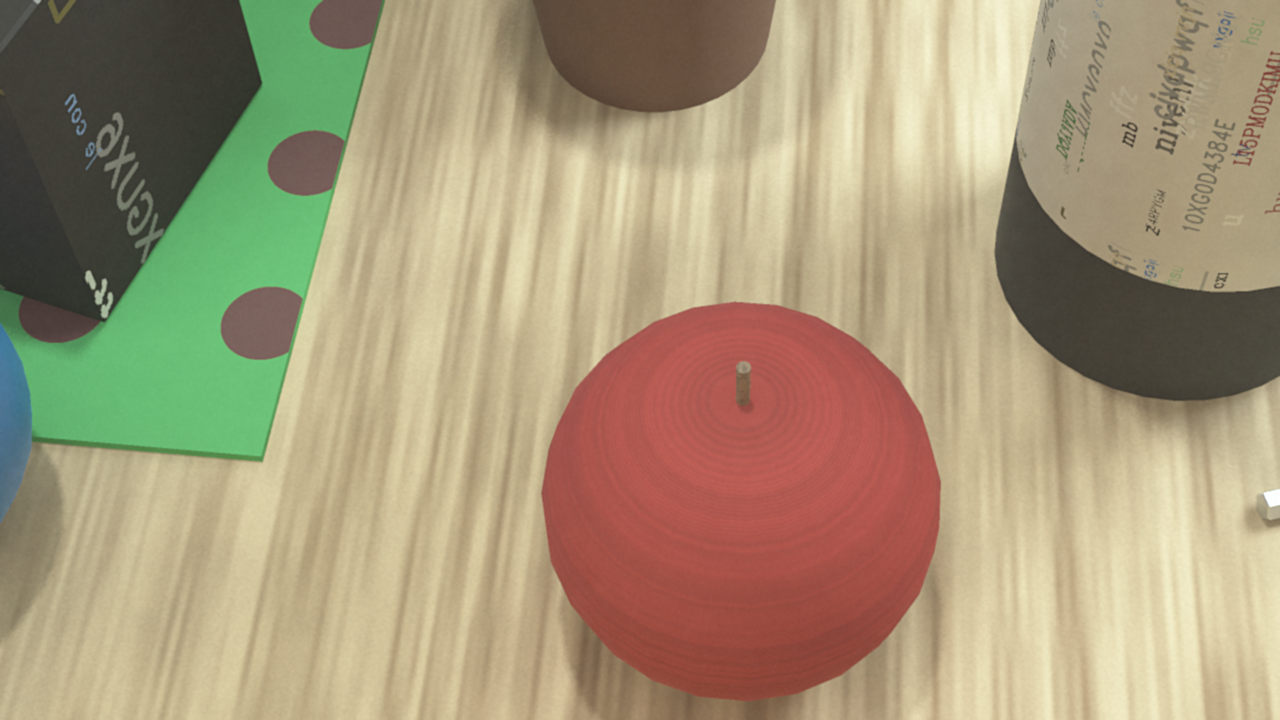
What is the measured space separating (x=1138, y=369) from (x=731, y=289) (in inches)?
3.60

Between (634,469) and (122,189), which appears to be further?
(122,189)

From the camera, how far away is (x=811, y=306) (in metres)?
0.440

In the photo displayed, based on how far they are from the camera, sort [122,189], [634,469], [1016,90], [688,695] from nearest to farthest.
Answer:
1. [634,469]
2. [688,695]
3. [122,189]
4. [1016,90]

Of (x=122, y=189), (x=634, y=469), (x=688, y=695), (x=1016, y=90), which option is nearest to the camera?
(x=634, y=469)

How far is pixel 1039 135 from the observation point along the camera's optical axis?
0.394 meters

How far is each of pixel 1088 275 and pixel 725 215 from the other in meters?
0.091

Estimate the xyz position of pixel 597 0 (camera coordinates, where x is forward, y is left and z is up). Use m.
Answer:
(0.440, 0.010, 0.081)

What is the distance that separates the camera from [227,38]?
456mm

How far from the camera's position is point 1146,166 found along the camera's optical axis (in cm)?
36.8

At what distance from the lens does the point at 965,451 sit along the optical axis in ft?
1.370

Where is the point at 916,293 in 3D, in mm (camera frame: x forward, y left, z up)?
(441, -62, 15)

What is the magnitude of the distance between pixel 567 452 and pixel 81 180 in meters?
0.131

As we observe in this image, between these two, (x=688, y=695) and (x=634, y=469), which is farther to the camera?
(x=688, y=695)

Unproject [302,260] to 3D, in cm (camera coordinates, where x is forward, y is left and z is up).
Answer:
(44.9, 7.7, 2.3)

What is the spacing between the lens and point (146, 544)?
0.411 metres

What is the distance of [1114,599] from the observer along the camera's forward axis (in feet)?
1.302

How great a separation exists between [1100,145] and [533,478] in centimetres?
13.6

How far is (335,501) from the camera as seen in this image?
415 millimetres

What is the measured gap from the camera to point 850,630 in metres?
0.348

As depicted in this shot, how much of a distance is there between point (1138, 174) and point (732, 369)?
0.089 meters

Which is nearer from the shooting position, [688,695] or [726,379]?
[726,379]

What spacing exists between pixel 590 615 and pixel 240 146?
0.562 ft
